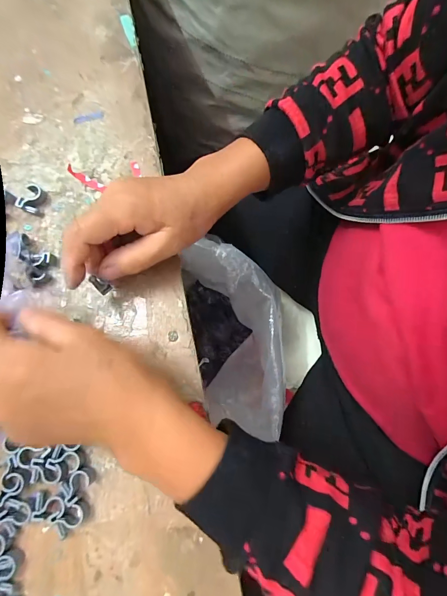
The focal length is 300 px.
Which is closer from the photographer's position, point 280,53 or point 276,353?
point 276,353

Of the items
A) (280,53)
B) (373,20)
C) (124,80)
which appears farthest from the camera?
(280,53)

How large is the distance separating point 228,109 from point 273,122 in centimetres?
33.5

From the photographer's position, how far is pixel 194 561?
0.224 meters

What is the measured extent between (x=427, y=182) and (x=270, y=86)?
36.3 centimetres

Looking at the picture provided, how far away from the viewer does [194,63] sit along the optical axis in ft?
1.634

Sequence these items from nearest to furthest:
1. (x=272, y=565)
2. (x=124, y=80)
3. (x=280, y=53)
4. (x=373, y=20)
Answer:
(x=272, y=565)
(x=373, y=20)
(x=124, y=80)
(x=280, y=53)

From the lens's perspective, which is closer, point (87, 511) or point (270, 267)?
point (87, 511)

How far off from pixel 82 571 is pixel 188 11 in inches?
25.62

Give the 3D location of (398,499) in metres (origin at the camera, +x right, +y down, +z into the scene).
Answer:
(0.171, 0.197, 0.295)

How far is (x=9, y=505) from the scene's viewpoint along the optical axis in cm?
22.7

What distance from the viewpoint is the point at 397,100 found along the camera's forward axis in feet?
0.825

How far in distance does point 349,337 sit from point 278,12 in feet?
1.342

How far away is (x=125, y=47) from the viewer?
1.005ft

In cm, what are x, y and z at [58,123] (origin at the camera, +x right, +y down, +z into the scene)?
(-16.2, -17.1, 29.5)

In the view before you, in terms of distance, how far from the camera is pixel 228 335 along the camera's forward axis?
691mm

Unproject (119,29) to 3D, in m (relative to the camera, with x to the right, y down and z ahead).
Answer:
(-0.107, -0.277, 0.311)

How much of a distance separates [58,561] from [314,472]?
203mm

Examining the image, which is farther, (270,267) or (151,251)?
(270,267)

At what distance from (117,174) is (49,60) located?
15.2cm

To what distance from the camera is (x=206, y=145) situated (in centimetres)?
64.1

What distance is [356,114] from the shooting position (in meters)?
0.255

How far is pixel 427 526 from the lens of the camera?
18.9 cm
